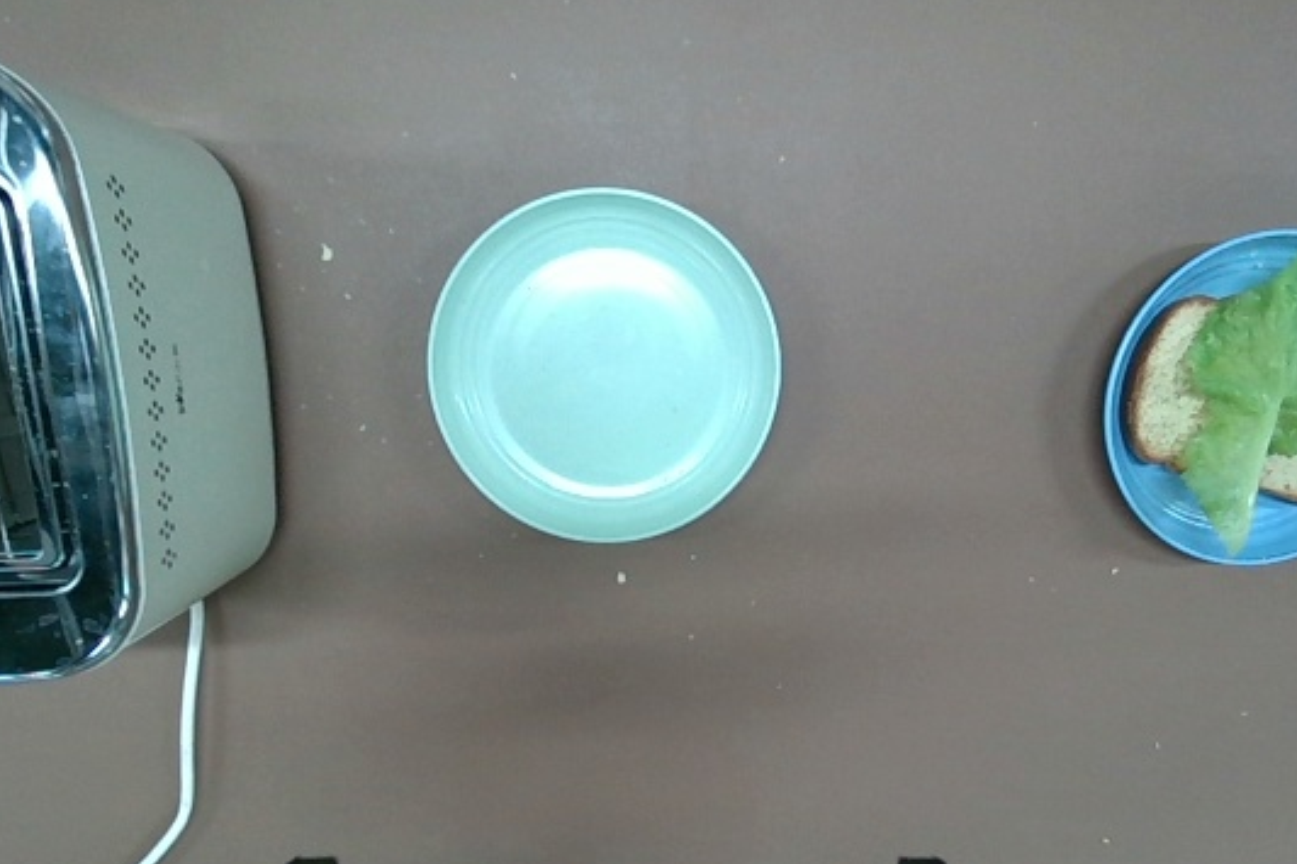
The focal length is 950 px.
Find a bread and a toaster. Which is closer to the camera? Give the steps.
Bread: at (1164, 400), depth ~ 55.7 cm
Toaster: at (86, 436), depth ~ 37.1 cm
Comparison: 37.1 < 55.7
Closer: toaster
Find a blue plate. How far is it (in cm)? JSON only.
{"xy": [1288, 529], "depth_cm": 58.4}
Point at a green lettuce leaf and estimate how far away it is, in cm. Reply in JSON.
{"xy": [1288, 358], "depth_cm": 52.7}
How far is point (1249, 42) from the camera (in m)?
0.533
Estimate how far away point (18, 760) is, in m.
0.590
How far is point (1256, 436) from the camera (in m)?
0.537
